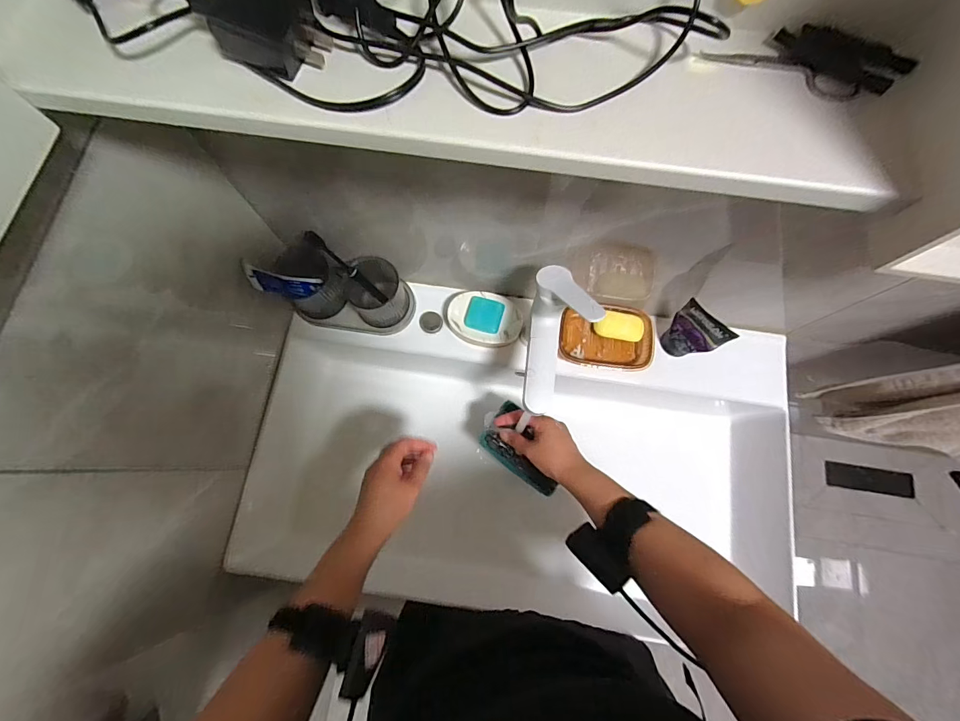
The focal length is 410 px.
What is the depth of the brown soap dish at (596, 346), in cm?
63.9
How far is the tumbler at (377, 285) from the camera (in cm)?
62.1
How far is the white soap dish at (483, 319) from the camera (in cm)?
64.8
